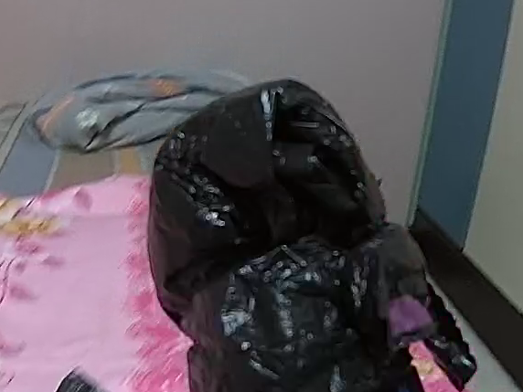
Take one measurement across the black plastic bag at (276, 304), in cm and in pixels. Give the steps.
True size ≈ 4.3 cm
Opposite edges: (191, 347), (410, 237)
Size in pixels = √((410 − 191)² + (347 − 237)²) = 245 px
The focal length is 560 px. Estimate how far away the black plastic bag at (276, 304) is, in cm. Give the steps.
Distance = focal length × true size ÷ size in pixels = 560 × 4.3 ÷ 245 = 9.8 cm
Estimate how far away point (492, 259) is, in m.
1.588
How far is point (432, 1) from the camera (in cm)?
173.9
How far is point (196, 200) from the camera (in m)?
0.093
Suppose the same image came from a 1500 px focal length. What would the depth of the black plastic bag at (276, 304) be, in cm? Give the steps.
Distance = focal length × true size ÷ size in pixels = 1500 × 4.3 ÷ 245 = 26.3 cm
